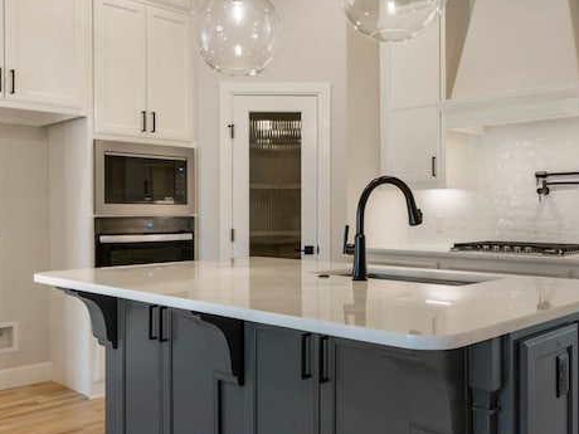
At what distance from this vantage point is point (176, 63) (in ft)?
15.6

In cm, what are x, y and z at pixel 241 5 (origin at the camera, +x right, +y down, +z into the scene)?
(-20, -89, 269)

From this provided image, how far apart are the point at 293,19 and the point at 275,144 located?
0.94 m

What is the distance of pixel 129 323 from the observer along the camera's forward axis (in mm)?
2745

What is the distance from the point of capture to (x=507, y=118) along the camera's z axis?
13.2 feet

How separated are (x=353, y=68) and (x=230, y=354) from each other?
3102 millimetres

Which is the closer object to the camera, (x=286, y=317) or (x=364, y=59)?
(x=286, y=317)

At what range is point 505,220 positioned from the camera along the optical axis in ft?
14.9

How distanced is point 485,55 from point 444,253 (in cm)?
138

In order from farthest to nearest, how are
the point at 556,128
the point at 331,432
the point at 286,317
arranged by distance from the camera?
the point at 556,128, the point at 331,432, the point at 286,317

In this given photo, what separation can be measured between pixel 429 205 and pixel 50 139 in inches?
114

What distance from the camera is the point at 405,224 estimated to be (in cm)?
517

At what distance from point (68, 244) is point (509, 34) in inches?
131

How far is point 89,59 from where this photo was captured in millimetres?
4292

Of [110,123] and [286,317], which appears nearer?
[286,317]

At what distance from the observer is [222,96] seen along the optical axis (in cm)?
479

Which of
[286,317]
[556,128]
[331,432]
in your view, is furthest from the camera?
[556,128]

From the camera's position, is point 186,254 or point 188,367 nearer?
point 188,367

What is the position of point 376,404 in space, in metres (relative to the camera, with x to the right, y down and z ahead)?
(0.26, 0.55, 1.85)

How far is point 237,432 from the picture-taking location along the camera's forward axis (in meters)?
2.26

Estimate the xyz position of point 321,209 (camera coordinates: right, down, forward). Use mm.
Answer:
(239, -56, 4709)

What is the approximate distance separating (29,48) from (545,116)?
3.21 meters

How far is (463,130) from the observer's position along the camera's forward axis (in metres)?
4.42
